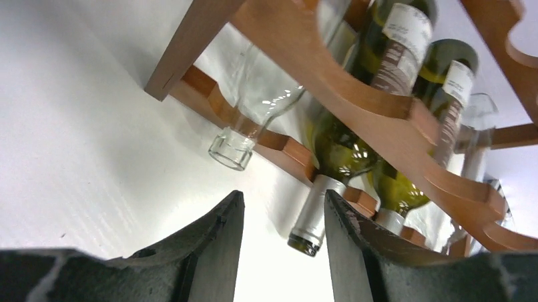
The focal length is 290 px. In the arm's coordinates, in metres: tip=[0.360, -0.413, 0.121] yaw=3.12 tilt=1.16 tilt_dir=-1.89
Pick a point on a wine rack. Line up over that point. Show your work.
Wine rack: at (390, 119)
Going straight down, the gripper lands at: (211, 204)
Error right in the picture ≈ 0.039 m
Error up in the picture ≈ 0.038 m
Picture right, in the arm's axes = (cos(yaw), sin(yaw)) = (cos(3.12), sin(3.12)) = (-1.000, 0.022)
Picture up, in the arm's axes = (-sin(yaw), cos(yaw)) = (-0.022, -1.000)
Move = error right × picture right + error up × picture up = 0.039 × (-1.000, 0.022) + 0.038 × (-0.022, -1.000) = (-0.040, -0.037) m
Goal = tip + move = (0.360, -0.413) + (-0.040, -0.037) = (0.320, -0.450) m
Length of the move = √((-0.040)² + (-0.037)²) = 0.054 m
Lined up before moving (within 0.02 m)? 0.054 ≥ 0.02, so no
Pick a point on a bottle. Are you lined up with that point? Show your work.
Bottle: at (396, 36)
Going straight down, the gripper lands at: (211, 204)
Error right in the picture ≈ 0.142 m
Error up in the picture ≈ 0.158 m
Picture right, in the arm's axes = (cos(yaw), sin(yaw)) = (cos(3.12), sin(3.12)) = (-1.000, 0.022)
Picture up, in the arm's axes = (-sin(yaw), cos(yaw)) = (-0.022, -1.000)
Move = error right × picture right + error up × picture up = 0.142 × (-1.000, 0.022) + 0.158 × (-0.022, -1.000) = (-0.145, -0.155) m
Goal = tip + move = (0.360, -0.413) + (-0.145, -0.155) = (0.215, -0.568) m
Length of the move = √((-0.145)² + (-0.155)²) = 0.212 m
Lined up (within 0.02 m)? 0.212 ≥ 0.02, so no
